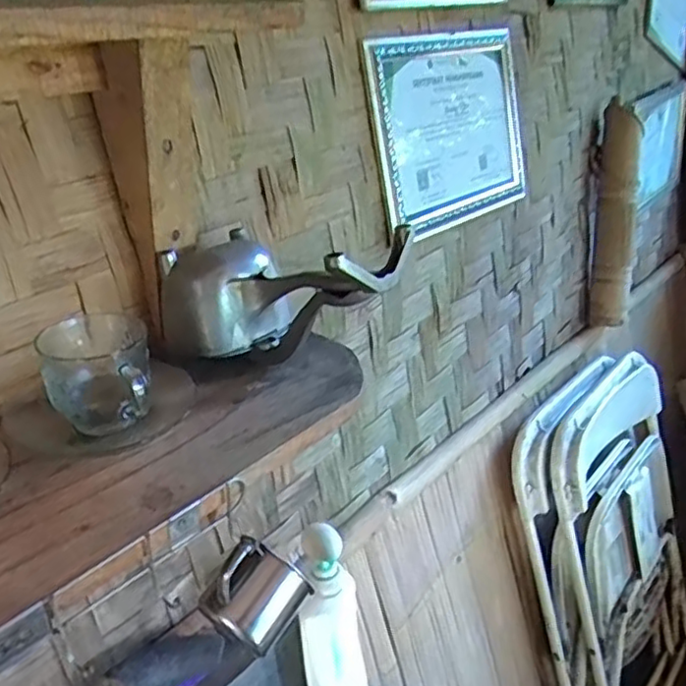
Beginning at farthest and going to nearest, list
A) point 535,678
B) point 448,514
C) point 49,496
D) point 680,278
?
point 680,278 → point 535,678 → point 448,514 → point 49,496

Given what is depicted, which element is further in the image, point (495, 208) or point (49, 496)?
point (495, 208)

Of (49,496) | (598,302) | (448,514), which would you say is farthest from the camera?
(598,302)

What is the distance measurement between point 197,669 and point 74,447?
29.2 centimetres

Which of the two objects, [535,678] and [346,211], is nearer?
[346,211]

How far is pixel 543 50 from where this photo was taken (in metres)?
1.203

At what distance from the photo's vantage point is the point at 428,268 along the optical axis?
3.181ft

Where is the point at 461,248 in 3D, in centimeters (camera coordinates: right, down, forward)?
(18.0, -14.4, 102.8)

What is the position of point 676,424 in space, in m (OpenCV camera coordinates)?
(0.836, 0.203, 1.698)

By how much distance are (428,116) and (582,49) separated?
568mm

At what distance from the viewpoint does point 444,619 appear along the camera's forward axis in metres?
1.051

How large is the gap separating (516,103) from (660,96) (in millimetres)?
748

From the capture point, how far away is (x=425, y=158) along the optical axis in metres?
0.934

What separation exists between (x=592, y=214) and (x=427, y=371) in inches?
23.84

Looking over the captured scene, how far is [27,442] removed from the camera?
0.497 m

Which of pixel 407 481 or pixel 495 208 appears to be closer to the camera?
pixel 407 481

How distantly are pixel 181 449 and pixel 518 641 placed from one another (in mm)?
934

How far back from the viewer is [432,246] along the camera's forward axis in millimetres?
977

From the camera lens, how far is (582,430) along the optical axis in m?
1.155

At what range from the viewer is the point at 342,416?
0.573m

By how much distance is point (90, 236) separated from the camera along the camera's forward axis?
59.1 centimetres

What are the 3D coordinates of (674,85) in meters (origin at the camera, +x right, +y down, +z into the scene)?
(0.842, -0.655, 1.719)

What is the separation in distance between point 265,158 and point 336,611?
0.482 meters
